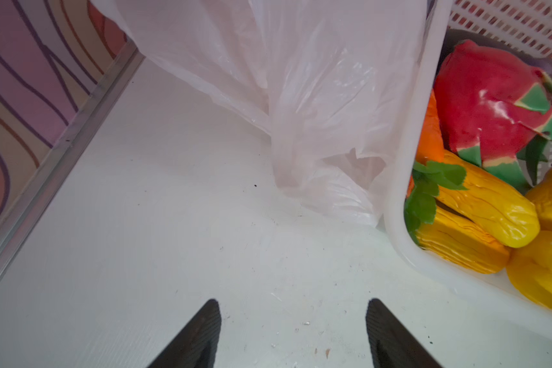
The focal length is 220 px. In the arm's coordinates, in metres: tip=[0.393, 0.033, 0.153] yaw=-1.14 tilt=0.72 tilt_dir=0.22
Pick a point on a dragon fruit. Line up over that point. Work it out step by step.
Dragon fruit: at (496, 113)
Where the gripper would land: (267, 275)
Gap right in the picture ≈ 0.204 m
Gap up in the picture ≈ 0.138 m
Picture right, in the arm's axes = (cos(yaw), sin(yaw)) = (cos(-1.14), sin(-1.14)) = (0.418, -0.909)
Picture up, in the arm's axes = (-sin(yaw), cos(yaw)) = (0.909, 0.418)
Move = gap right × picture right + gap up × picture up = 0.204 × (0.418, -0.909) + 0.138 × (0.909, 0.418) = (0.211, -0.128) m
New position = tip + move = (0.393, 0.033) + (0.211, -0.128) = (0.604, -0.095) m
Length of the move = √(0.211² + (-0.128)²) = 0.247 m
Lined up before the move (within 0.02 m)? 0.247 ≥ 0.02, so no
